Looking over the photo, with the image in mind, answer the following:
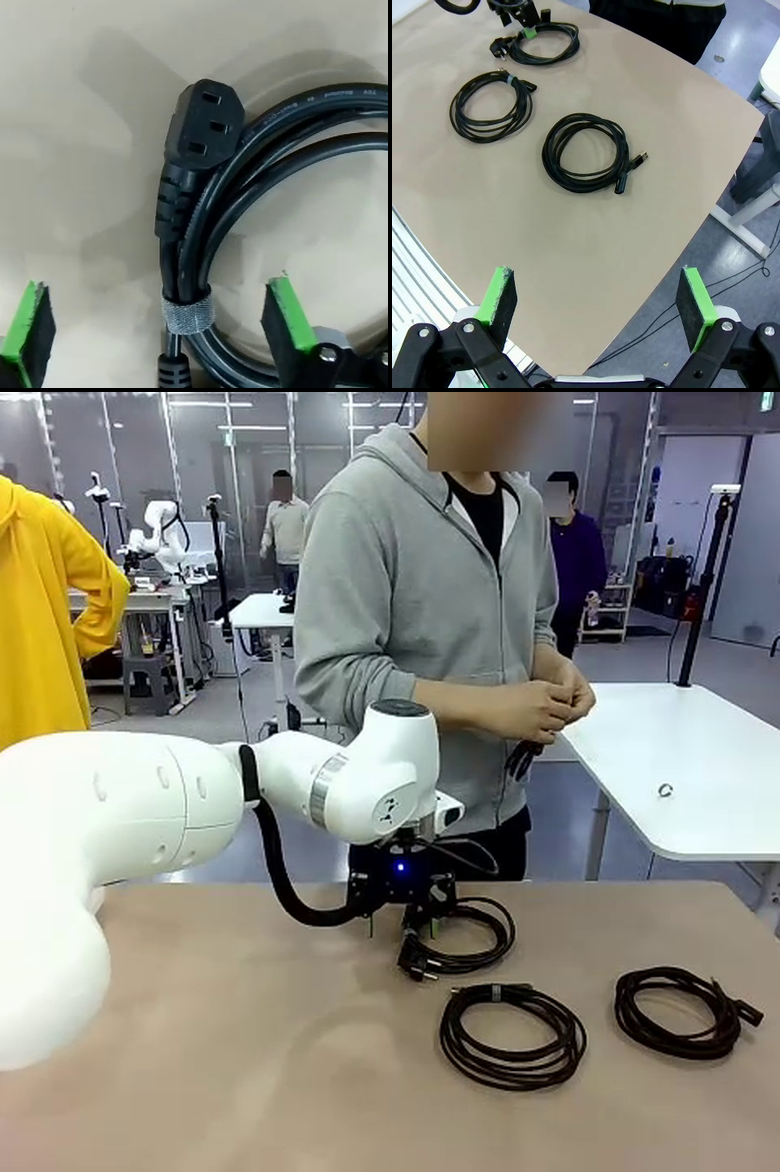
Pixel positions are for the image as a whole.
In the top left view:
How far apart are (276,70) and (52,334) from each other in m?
0.125

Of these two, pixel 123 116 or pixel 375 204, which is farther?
pixel 375 204

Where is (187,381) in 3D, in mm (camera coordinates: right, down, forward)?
(-1, 79, 156)

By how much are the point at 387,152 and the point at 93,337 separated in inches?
5.86

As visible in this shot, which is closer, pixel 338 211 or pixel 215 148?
pixel 215 148

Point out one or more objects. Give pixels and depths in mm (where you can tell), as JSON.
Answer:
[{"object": "grey tie", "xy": [185, 314]}, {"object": "socket plug", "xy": [199, 125], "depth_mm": 123}]

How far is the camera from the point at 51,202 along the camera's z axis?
0.146 metres

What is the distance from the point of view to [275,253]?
0.532 ft

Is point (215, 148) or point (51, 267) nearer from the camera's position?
point (215, 148)

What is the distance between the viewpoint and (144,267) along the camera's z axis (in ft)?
0.517

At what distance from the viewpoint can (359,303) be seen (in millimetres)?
175

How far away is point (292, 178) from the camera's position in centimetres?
15.4

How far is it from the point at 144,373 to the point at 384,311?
120mm

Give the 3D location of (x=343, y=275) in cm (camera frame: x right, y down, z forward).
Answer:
(6.7, 3.6, 16.9)

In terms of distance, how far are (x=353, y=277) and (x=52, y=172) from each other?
0.446 ft

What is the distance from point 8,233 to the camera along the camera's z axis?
0.484 feet

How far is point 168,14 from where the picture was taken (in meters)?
0.131

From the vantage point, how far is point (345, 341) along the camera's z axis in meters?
0.106
